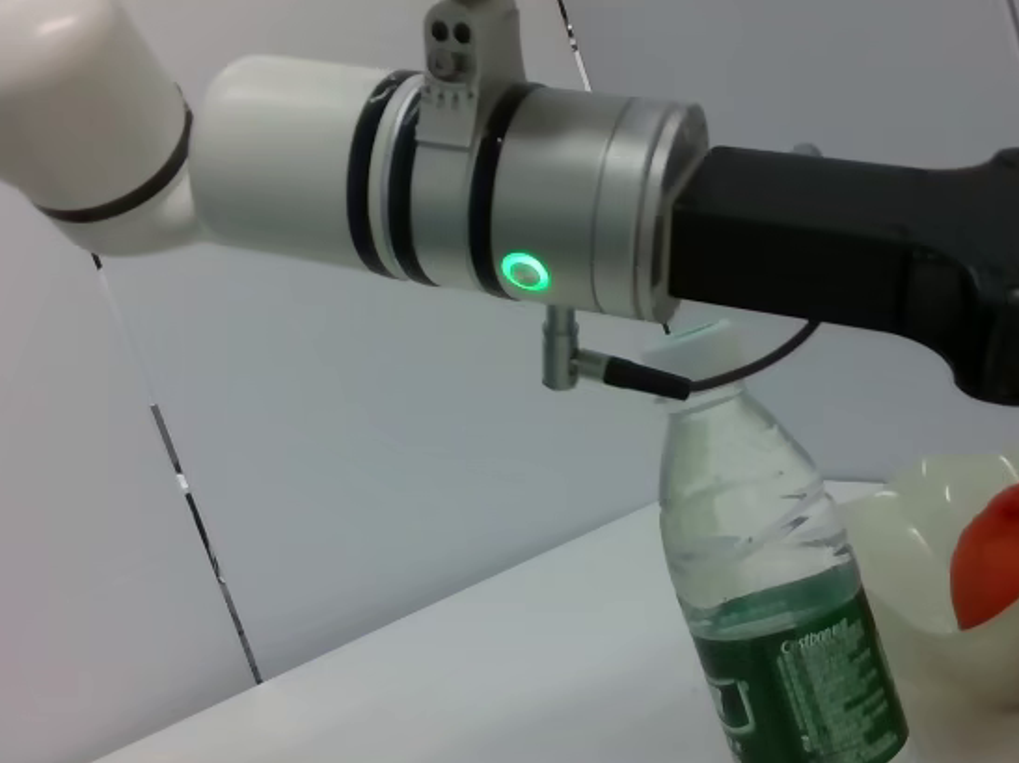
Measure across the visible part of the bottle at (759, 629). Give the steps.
Physical span: about 5.6 cm
Edge pixels: (697, 650), (863, 595)
Span in pixels = sqrt((863 - 697)^2 + (650 - 595)^2) = 175 px
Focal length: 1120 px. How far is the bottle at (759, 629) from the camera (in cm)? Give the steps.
Depth = focal length * physical span / span in pixels = 1120 * 5.6 / 175 = 35.8 cm
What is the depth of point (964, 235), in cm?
30.0
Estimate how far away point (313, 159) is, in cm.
34.0
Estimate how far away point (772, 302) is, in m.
0.321
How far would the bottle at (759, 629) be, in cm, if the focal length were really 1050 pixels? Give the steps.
Depth = focal length * physical span / span in pixels = 1050 * 5.6 / 175 = 33.6 cm
